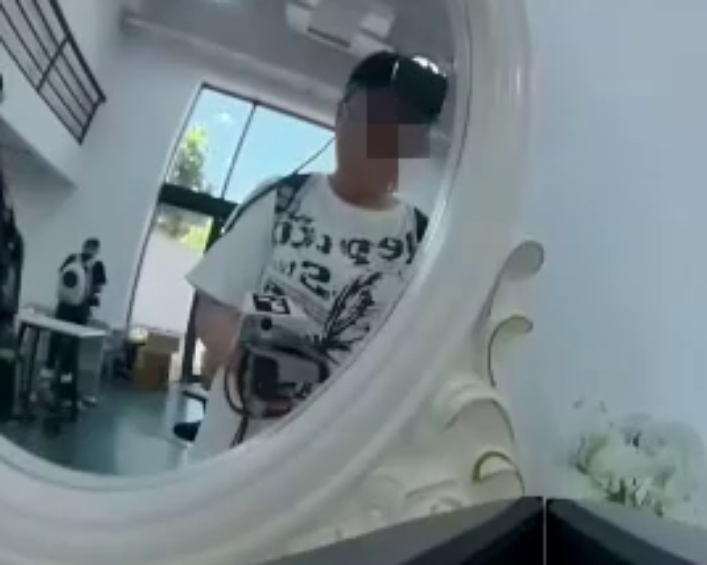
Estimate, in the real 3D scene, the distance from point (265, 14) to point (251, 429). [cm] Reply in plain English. Roughly 31.4 cm.
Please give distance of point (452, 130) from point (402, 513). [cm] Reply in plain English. Roughly 30.0 cm.
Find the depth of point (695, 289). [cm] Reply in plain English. The depth is 42.8 cm.
